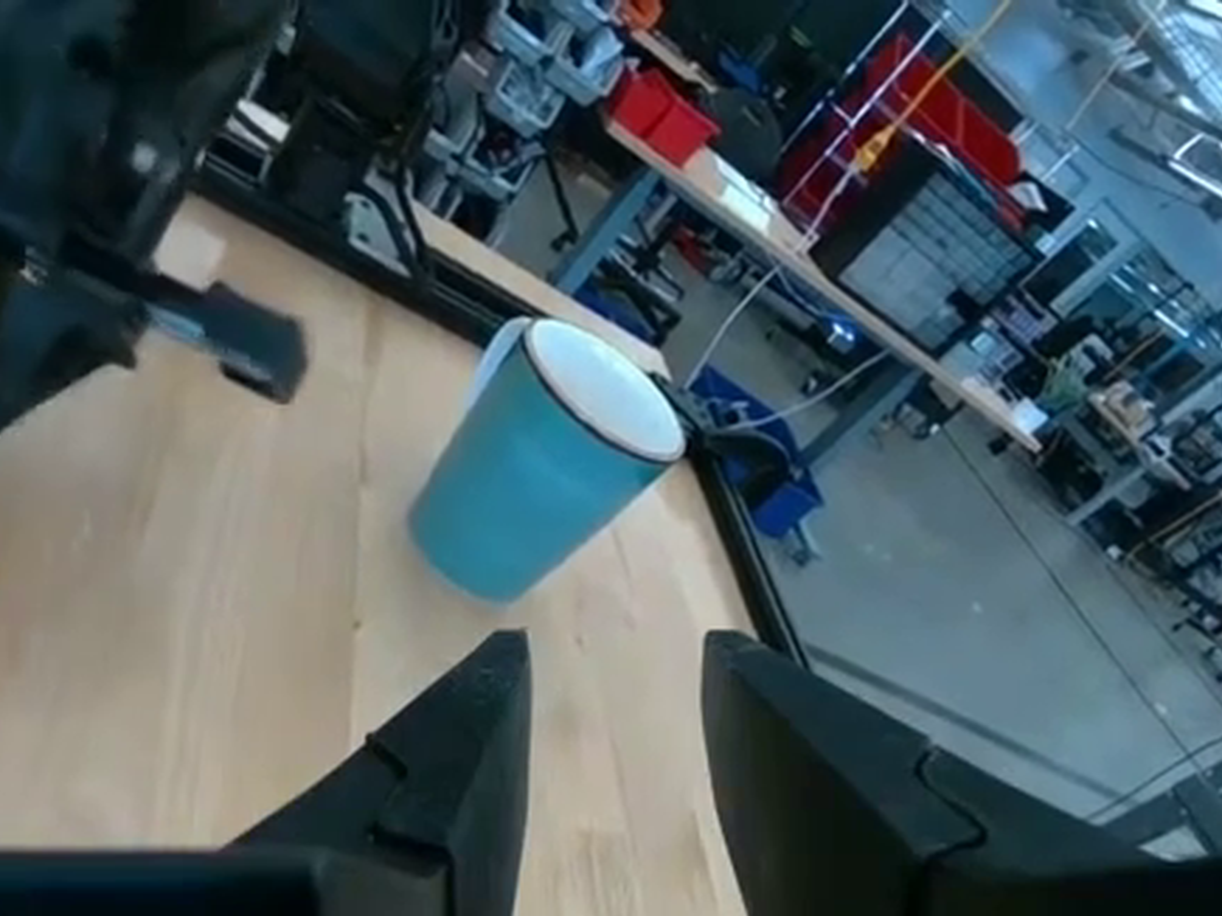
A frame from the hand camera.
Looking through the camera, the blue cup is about 39.0 centimetres away.
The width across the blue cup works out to 8.7 centimetres.
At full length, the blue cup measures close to 13.8 centimetres.
